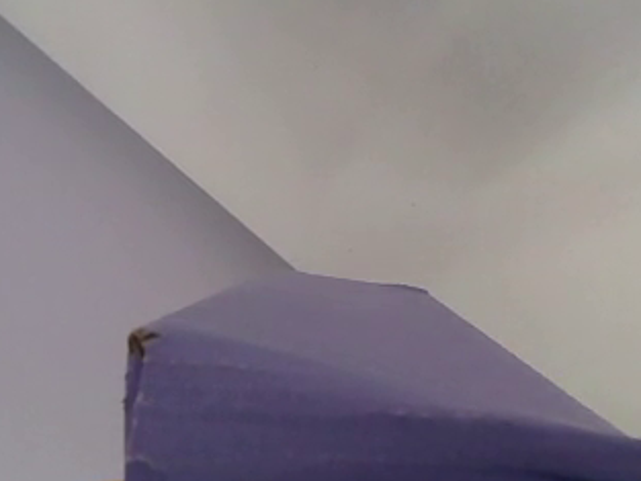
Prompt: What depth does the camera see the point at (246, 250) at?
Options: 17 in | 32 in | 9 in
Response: 32 in

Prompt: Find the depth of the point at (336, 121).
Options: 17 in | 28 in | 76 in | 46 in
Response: 17 in

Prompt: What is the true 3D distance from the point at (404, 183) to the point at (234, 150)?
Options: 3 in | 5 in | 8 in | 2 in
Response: 8 in

